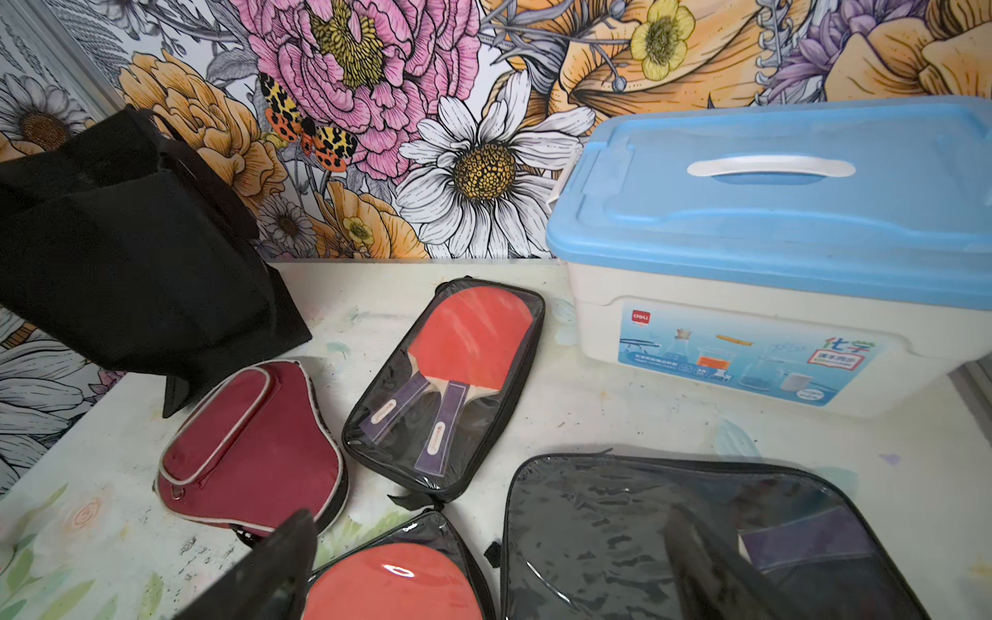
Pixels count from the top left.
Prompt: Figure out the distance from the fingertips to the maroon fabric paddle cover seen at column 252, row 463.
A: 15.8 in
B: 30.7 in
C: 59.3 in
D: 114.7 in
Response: A

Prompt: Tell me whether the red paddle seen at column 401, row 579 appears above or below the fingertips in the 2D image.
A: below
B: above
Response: A

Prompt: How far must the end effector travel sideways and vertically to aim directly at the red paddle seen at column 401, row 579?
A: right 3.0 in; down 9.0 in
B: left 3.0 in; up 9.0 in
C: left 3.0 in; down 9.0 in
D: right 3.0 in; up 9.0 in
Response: C

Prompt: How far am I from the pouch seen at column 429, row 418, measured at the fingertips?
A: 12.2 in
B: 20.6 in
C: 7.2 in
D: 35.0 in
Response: A

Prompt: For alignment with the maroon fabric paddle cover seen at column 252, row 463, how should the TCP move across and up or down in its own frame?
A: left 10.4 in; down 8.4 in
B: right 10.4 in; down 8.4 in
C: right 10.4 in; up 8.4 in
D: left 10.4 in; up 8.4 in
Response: A

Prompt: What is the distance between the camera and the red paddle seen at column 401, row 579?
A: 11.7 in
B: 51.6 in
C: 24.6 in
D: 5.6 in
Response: A

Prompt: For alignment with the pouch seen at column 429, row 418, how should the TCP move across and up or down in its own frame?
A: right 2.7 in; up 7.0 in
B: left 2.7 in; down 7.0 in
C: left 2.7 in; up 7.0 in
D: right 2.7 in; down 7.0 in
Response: B

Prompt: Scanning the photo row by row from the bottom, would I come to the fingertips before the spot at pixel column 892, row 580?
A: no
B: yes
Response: A

